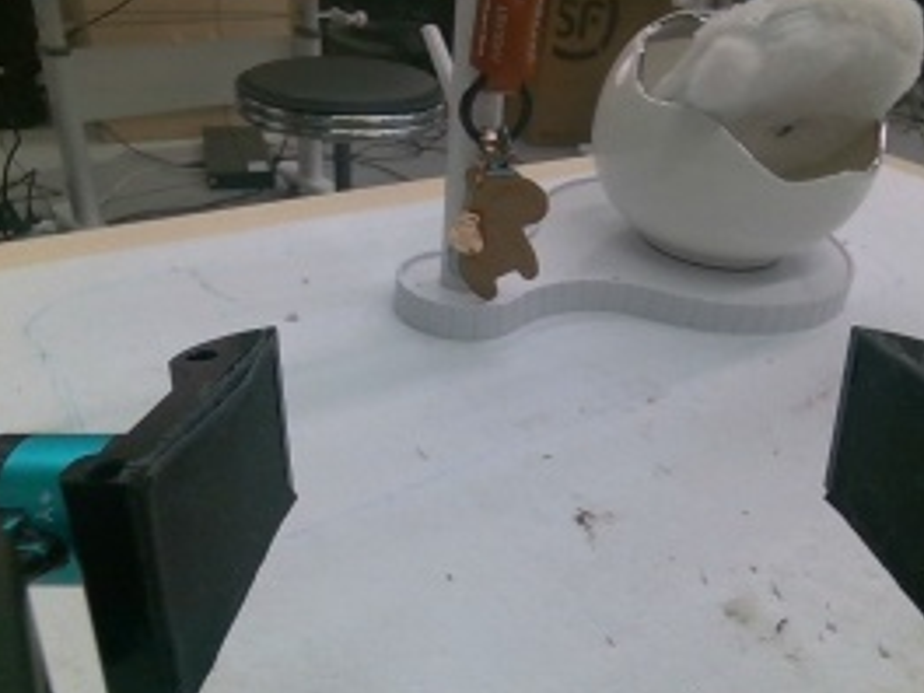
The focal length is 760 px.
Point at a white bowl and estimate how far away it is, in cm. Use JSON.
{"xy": [726, 208], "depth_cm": 33.3}
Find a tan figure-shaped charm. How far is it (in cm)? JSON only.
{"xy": [505, 208], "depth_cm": 29.8}
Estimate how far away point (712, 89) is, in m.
0.302
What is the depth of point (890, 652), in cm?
20.4
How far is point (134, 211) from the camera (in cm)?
190.7
